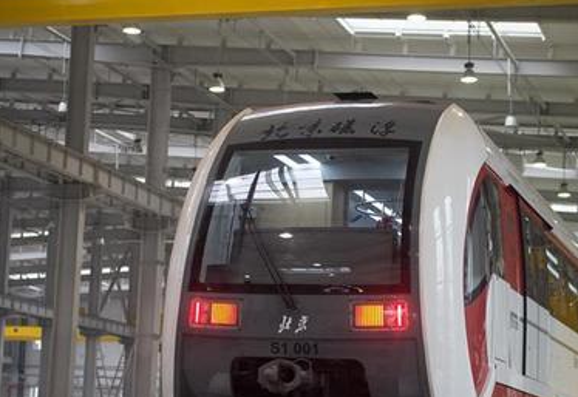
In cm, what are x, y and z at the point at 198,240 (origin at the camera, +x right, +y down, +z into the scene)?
(-65, 30, 945)

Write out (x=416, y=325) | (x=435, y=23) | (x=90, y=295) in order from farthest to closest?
(x=90, y=295), (x=435, y=23), (x=416, y=325)

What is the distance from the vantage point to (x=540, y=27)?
24116mm

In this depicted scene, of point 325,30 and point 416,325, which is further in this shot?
point 325,30

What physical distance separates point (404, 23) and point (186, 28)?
13.9ft

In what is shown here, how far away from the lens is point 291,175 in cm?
949

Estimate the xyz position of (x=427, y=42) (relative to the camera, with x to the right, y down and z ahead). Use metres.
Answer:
(2.65, -2.99, 25.23)

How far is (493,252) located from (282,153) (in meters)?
1.71

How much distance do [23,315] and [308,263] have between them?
2063 centimetres

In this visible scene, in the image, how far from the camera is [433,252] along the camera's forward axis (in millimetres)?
8761

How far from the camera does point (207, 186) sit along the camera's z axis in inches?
379

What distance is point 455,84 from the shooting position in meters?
27.8

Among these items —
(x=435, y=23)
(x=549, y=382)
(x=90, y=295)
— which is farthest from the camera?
(x=90, y=295)

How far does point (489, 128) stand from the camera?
98.3 ft

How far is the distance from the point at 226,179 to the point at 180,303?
3.22 ft

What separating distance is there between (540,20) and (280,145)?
12.6 m

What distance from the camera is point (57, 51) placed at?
2709 centimetres

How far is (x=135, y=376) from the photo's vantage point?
1058 inches

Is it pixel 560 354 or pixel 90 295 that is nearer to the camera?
pixel 560 354

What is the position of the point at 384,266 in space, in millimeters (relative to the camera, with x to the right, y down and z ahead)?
(646, 463, 8920)

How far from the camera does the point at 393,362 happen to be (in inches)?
343

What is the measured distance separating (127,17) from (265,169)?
5.81 metres
